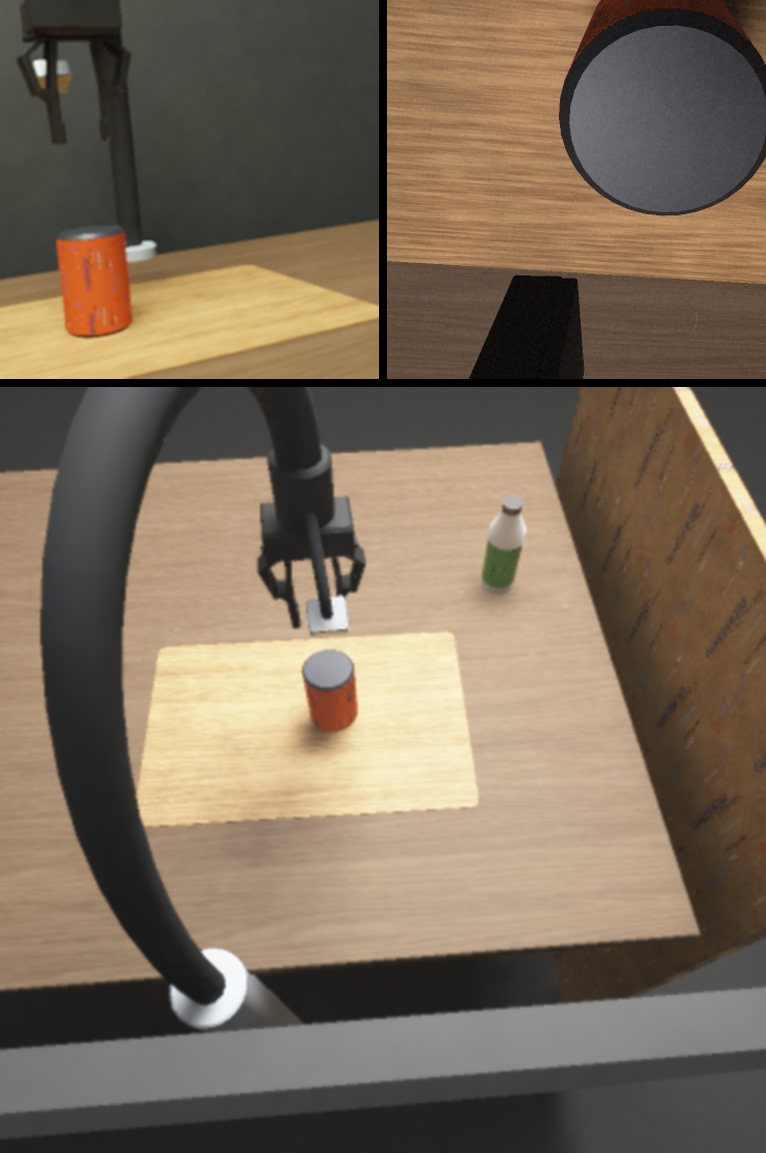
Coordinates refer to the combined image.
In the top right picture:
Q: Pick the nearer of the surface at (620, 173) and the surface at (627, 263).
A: the surface at (620, 173)
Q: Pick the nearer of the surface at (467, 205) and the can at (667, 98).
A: the can at (667, 98)
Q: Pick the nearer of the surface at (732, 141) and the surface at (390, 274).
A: the surface at (732, 141)
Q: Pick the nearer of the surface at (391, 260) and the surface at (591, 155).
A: the surface at (591, 155)
